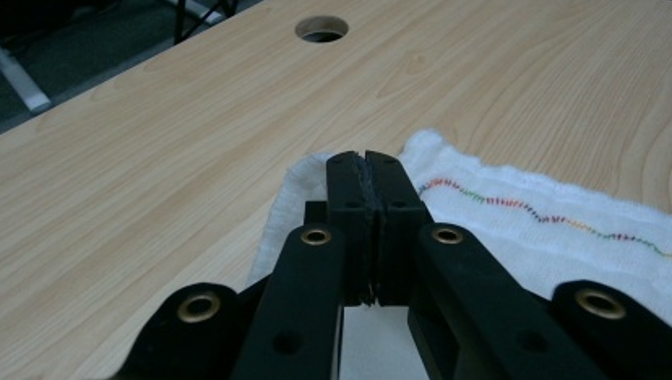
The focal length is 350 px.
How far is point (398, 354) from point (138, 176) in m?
0.19

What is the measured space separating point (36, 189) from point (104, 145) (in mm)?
47

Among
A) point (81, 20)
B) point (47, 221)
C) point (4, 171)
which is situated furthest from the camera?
point (81, 20)

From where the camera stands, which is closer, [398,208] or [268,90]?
[398,208]

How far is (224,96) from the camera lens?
0.27 metres

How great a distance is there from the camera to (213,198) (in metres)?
0.21

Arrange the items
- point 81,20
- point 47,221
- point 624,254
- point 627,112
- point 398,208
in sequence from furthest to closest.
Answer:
point 81,20, point 627,112, point 47,221, point 624,254, point 398,208

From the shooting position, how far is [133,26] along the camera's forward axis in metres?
1.65

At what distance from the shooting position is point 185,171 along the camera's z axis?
0.736ft

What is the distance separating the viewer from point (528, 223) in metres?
0.19

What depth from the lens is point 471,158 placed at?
0.22m

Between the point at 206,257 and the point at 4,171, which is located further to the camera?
the point at 4,171

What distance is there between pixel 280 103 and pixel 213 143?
0.06m

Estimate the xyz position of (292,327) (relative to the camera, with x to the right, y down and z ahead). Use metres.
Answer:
(-0.007, 0.021, 0.053)

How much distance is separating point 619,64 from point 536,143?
0.427 ft

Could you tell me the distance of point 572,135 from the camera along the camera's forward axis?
9.30 inches

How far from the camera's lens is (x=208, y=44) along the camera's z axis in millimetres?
314

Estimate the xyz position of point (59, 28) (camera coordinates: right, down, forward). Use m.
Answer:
(-1.310, -0.764, 1.659)

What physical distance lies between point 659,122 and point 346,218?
0.28 metres

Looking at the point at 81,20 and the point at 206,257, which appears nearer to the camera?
the point at 206,257

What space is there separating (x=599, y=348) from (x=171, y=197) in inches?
8.39

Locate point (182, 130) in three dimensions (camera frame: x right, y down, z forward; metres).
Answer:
(-0.108, -0.042, 0.247)

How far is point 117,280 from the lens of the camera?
181mm
